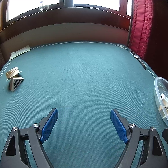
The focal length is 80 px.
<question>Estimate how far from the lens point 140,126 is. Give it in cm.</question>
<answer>12.7</answer>
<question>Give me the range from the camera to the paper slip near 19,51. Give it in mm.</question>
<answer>341</answer>
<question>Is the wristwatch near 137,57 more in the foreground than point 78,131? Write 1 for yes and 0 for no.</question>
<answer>0</answer>
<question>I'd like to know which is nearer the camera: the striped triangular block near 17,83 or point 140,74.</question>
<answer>striped triangular block near 17,83</answer>
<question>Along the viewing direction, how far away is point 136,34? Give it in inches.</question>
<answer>14.0</answer>
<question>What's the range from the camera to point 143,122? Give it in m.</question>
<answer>0.133</answer>
